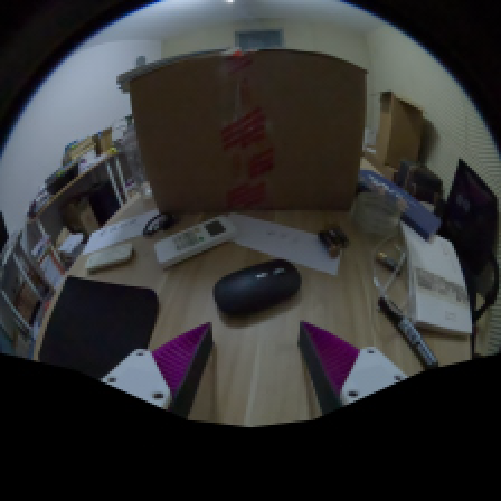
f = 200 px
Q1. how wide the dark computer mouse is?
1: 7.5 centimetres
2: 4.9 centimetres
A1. 2

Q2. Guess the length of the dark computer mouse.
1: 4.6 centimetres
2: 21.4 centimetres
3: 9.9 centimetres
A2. 3

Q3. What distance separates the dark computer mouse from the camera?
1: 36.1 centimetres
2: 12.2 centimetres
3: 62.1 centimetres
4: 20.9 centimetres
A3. 4

